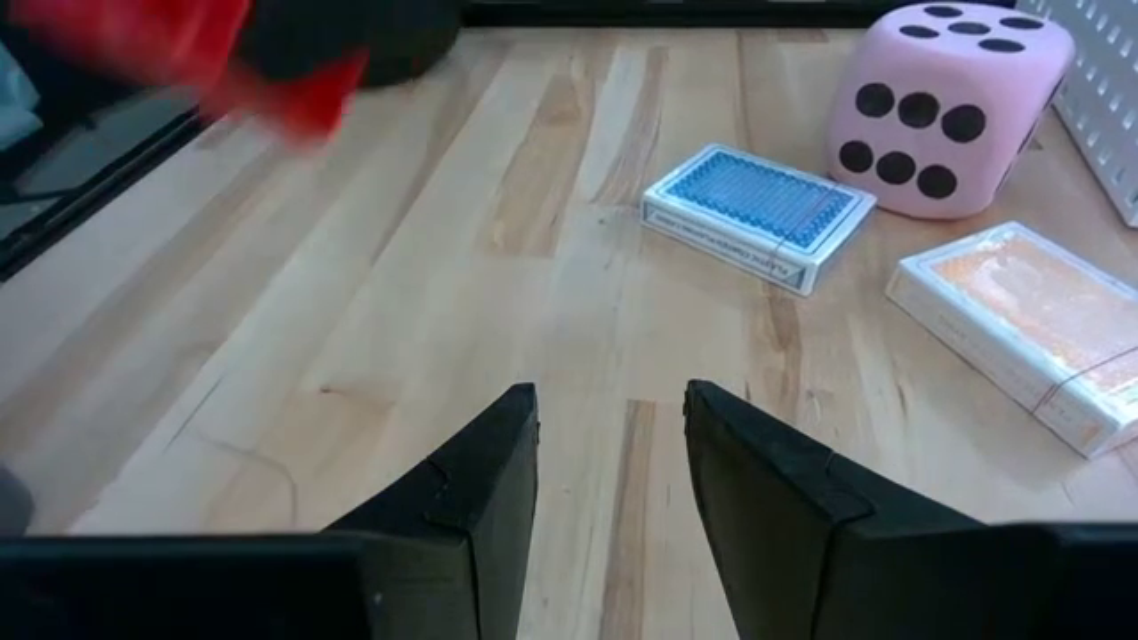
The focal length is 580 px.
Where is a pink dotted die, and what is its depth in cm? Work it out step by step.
Position in the image: (948, 107)
Edge pixels: (853, 51), (1023, 146)
Size in pixels = √((1023 − 853)² + (146 − 51)²) = 195 px
Real size ≈ 8.3 cm
Distance from the camera = focal length × real size ÷ size in pixels = 580 × 8.3 ÷ 195 = 24.7 cm
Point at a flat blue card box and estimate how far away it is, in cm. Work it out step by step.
Position in the image: (758, 212)
Edge pixels: (671, 172), (840, 247)
Size in pixels = √((840 − 671)² + (247 − 172)²) = 185 px
Real size ≈ 9.1 cm
Distance from the camera = focal length × real size ÷ size in pixels = 580 × 9.1 ÷ 185 = 28.5 cm
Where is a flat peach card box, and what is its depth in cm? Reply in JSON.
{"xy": [1035, 328], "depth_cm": 20.7}
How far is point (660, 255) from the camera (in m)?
0.28
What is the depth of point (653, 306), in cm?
25.3
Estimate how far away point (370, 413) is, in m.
0.22
